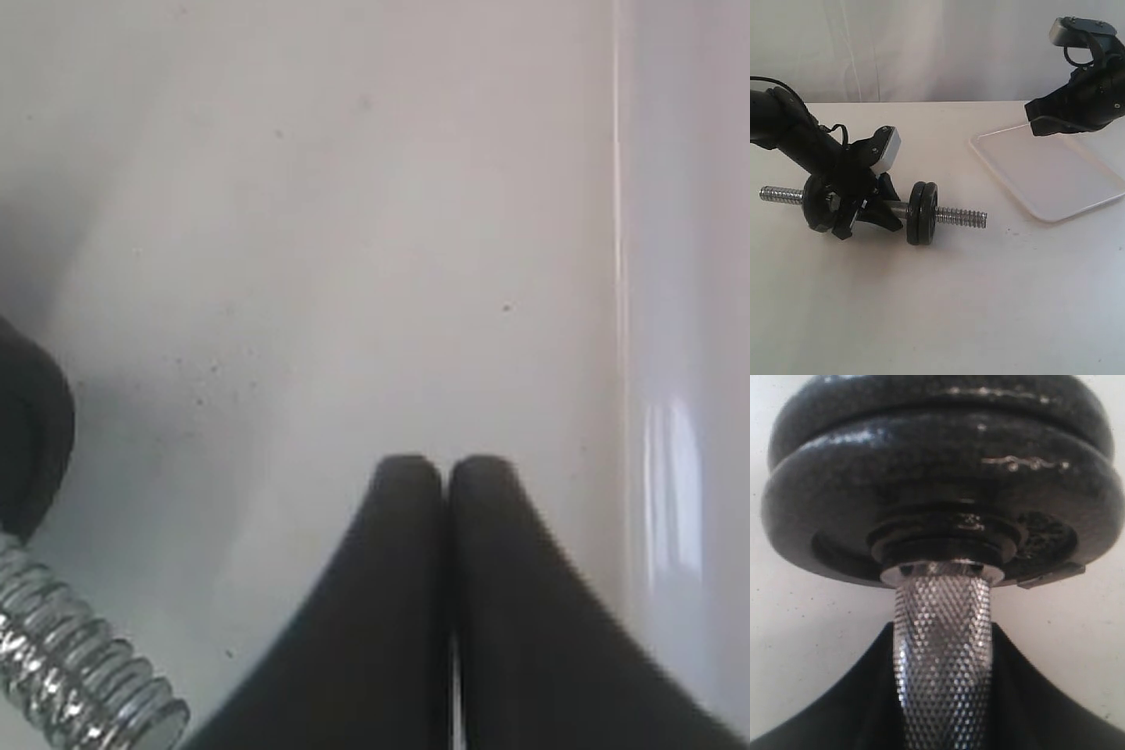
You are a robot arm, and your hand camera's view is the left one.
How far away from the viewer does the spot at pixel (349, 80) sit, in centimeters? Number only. 34
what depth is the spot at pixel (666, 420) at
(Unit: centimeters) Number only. 29
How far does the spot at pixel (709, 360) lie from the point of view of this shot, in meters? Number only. 0.29
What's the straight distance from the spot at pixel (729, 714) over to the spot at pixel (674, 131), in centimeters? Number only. 15
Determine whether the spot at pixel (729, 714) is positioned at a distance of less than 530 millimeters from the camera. Yes.
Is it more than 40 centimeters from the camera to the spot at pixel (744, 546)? No.
